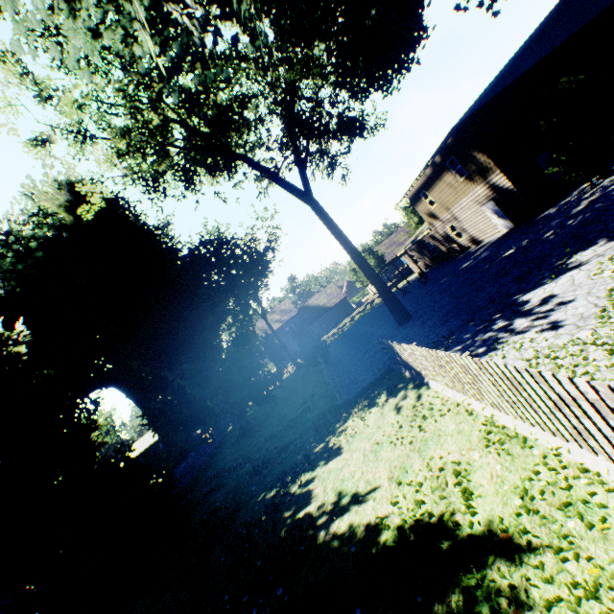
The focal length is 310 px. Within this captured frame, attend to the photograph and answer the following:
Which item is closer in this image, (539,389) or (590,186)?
(539,389)

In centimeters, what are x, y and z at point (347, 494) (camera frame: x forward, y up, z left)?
(634, -387, -84)

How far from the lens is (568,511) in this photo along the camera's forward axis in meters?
3.21

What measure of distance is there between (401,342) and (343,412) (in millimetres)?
4901

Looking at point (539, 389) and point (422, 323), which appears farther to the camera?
point (422, 323)

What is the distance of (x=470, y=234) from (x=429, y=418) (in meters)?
21.3

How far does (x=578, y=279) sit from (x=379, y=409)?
6015 mm

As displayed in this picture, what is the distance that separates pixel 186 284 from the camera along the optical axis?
24.1 m

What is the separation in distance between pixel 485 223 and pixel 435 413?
63.9ft

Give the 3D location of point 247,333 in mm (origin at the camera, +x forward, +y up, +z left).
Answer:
(28172, -2421, 5502)

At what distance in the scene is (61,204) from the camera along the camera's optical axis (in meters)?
23.6

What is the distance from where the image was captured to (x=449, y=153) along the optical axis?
20.0 metres

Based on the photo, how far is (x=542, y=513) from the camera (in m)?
3.31

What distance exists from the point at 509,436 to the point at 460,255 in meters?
23.4

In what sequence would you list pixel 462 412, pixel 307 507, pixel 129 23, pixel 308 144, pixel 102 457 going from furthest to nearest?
pixel 308 144 > pixel 102 457 > pixel 129 23 > pixel 307 507 > pixel 462 412

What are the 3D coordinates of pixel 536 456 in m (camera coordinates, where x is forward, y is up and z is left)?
(4.05, -1.97, -3.03)

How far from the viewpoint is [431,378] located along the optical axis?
25.9 feet

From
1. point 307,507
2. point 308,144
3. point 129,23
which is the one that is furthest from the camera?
point 308,144

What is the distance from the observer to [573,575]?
2.74 meters

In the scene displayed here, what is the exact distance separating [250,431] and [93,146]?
23.0 metres

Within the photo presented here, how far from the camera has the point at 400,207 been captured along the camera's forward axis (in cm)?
4594

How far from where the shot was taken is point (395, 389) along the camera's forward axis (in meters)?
9.59

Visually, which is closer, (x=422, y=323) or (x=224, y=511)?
(x=224, y=511)
